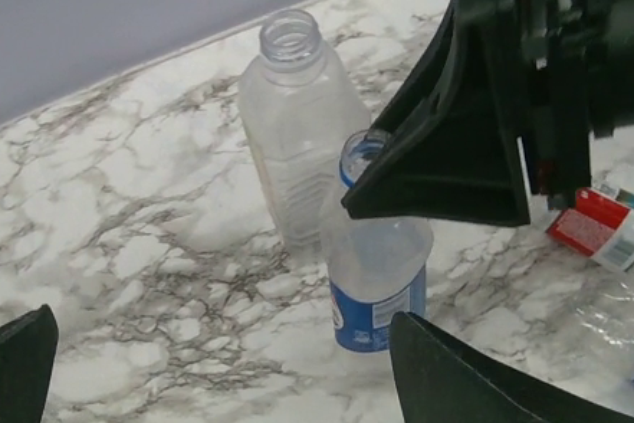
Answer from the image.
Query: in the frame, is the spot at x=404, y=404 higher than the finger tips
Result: No.
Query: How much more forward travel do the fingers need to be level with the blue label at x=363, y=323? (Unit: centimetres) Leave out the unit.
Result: 10.6
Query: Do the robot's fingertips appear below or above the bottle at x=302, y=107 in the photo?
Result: Below.
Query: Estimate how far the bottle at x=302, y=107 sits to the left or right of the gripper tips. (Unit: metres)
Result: 0.043 to the right
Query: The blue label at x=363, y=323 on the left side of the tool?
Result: No.
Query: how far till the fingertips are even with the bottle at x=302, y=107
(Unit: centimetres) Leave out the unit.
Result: 22.5
